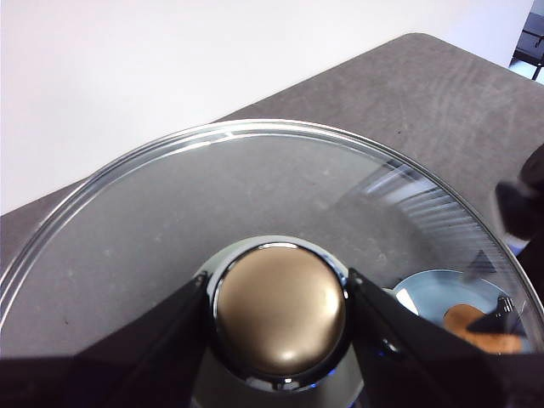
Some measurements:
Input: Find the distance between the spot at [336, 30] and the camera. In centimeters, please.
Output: 91.6 centimeters
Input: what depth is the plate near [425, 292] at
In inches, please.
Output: 19.9 inches
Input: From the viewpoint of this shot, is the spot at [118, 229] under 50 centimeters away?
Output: No
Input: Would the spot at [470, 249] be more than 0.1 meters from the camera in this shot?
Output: Yes
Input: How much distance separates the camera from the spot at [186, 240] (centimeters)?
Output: 61.4 centimeters
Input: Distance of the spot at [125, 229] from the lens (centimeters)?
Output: 64.7 centimeters
